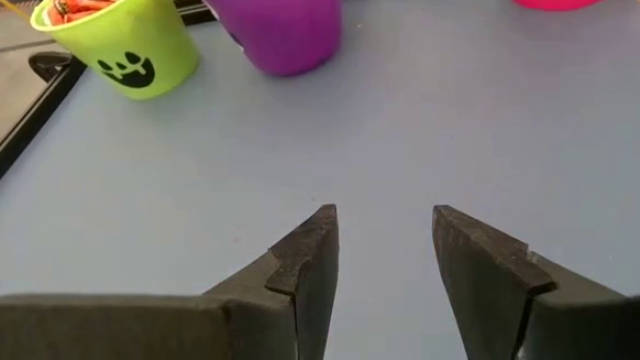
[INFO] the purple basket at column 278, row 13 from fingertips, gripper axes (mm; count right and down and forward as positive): (-80, -75, 258)
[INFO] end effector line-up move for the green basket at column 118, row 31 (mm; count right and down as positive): (-257, -61)
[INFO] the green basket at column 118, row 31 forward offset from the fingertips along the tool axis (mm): 297
